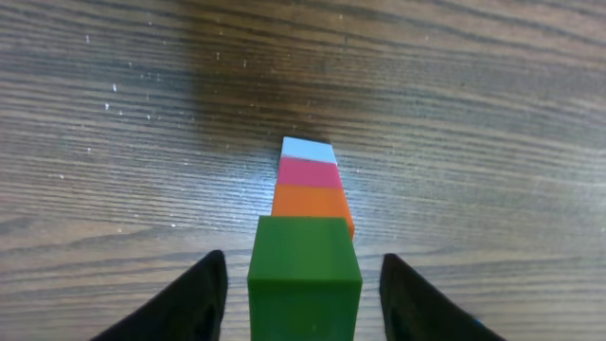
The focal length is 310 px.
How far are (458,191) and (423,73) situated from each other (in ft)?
0.235

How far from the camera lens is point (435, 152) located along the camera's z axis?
0.167m

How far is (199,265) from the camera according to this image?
88 millimetres

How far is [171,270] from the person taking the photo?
0.195 metres

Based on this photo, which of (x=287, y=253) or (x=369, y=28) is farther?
(x=369, y=28)

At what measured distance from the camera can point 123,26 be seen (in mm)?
141

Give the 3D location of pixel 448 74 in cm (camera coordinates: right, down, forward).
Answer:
(7.2, -4.9, 15.2)

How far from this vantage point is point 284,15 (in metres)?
0.141

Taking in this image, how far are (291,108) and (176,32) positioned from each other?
6.3cm

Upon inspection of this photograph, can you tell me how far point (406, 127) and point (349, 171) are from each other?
3.8 centimetres

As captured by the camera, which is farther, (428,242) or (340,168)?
(428,242)

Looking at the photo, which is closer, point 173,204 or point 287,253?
point 287,253

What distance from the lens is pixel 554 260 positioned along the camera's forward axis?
0.648ft

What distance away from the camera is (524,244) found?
193 mm

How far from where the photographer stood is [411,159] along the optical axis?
0.169 meters

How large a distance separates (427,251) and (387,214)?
3.9 cm

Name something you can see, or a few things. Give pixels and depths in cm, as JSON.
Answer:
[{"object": "orange cube", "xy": [311, 201], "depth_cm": 10.6}, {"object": "pink cube", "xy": [308, 172], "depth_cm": 12.6}, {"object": "green cube", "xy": [305, 248], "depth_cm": 7.7}, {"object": "pale blue cube", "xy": [310, 150], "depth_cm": 15.1}]

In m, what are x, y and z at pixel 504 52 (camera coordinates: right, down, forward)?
(0.098, -0.058, 0.148)
